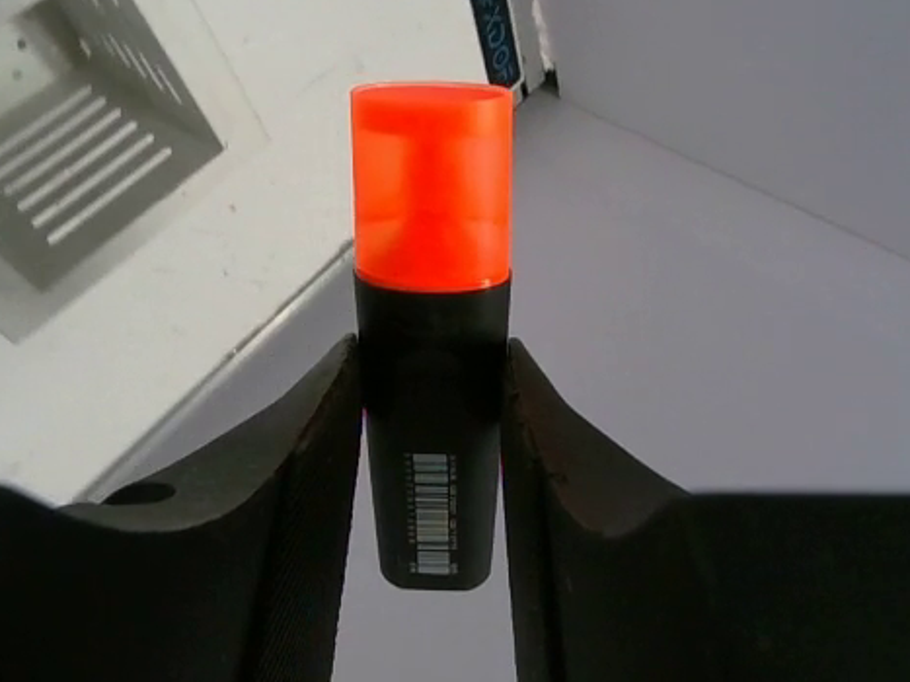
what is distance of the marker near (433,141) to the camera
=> It's 4.6 inches away.
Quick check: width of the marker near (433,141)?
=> It's about 1.0 inches across.
